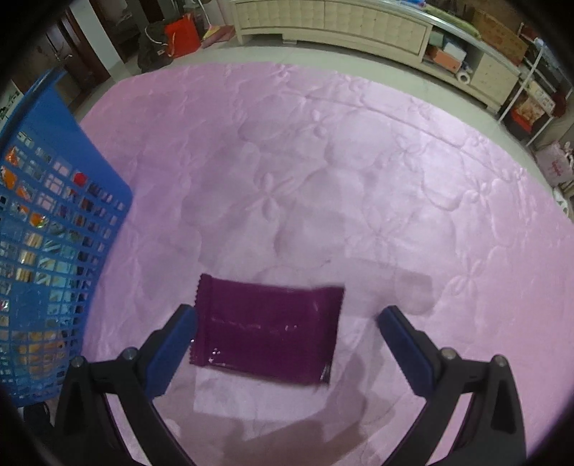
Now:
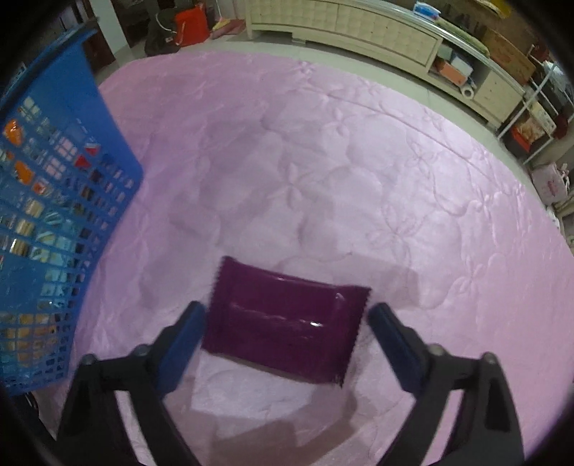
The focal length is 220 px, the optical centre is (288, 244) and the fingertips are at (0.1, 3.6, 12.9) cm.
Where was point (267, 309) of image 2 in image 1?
[245, 319]
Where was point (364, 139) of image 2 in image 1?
[343, 138]
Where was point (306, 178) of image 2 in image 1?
[282, 186]
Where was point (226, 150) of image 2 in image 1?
[206, 165]
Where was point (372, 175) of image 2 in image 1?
[352, 176]
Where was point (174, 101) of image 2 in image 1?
[159, 120]
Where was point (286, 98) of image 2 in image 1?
[264, 105]
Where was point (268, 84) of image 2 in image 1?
[246, 93]
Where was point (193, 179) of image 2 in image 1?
[176, 197]
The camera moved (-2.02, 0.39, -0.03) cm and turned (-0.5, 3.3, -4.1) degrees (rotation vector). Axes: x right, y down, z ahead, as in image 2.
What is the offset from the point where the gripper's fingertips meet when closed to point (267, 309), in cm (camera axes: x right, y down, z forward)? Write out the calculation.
Same point in image 1: (245, 319)
Lens distortion: small
Corrected for the turn = (245, 319) rotated by (0.5, -3.3, 4.1) degrees = (227, 314)
Parallax in x = 227 − 267 = -40 px
Pixels from centre = 227 − 288 = -61 px
Depth = (focal length × move right − pixels from centre × move ahead) / parallax = (220 × (-2.02) − (-61) × (-0.03)) / (-40) = (-444.4 − 1.83) / (-40) = -446.23 / (-40) = 11.2 cm
Right of the camera = (x − centre x) × depth / focal length = (267 − 288) × 11.2 / 220 = -1.1 cm
Down from the camera = (y − centre y) × depth / focal length = (309 − 244) × 11.2 / 220 = 3.3 cm
Offset = (right, down, depth) − fingertips = (-1.1, 3.3, 11.2) − (0.1, 3.6, 12.9) = (-1.2, -0.3, -1.7) cm
Between the fingers? yes
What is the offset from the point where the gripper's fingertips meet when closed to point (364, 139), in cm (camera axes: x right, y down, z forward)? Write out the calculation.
Same point in image 1: (343, 138)
Lens distortion: too large to triangulate
Depth ≈ 14.6 cm
Right of the camera ≈ 5.8 cm
Down from the camera ≈ -7.9 cm
Offset = (right, down, depth) − fingertips = (5.8, -7.9, 14.6) − (0.1, 3.6, 12.9) = (5.7, -11.5, 1.7) cm
Between the fingers? no
